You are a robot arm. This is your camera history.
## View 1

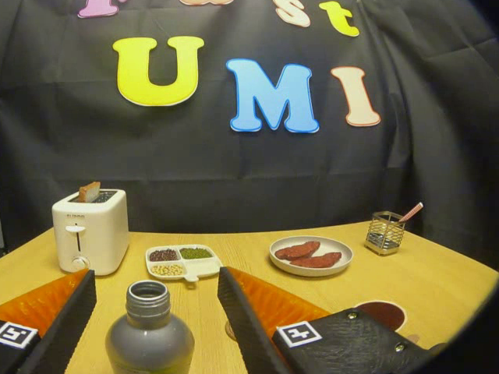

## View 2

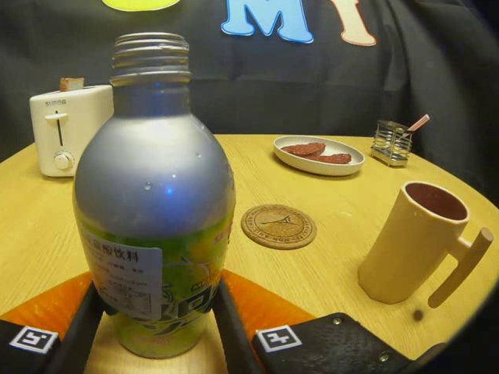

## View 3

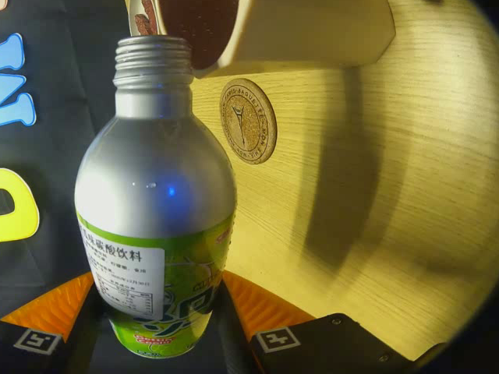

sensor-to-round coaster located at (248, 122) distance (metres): 0.26
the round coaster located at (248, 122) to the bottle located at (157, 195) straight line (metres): 0.20
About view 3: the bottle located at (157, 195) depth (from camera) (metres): 0.07
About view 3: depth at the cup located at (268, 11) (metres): 0.06
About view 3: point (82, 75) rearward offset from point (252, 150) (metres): 0.26
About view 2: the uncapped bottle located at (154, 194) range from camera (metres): 0.07
